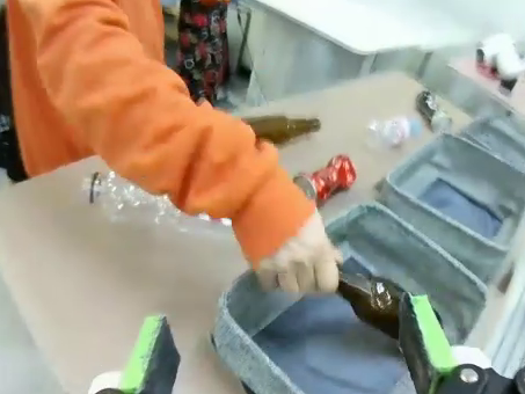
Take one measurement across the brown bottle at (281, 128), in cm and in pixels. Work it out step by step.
Actual size ≈ 5.2 cm
Endpoints: (281, 115), (281, 144)
Size in the image = 144 - 115 = 29 px
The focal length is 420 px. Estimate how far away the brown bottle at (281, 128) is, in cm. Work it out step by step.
Distance = focal length · actual size / size in the image = 420 · 5.2 / 29 = 75.3 cm
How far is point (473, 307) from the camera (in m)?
0.492
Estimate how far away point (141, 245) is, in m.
0.510
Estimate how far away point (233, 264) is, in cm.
52.5
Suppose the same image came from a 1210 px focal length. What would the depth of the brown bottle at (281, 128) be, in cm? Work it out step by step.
Distance = focal length · actual size / size in the image = 1210 · 5.2 / 29 = 217.0 cm
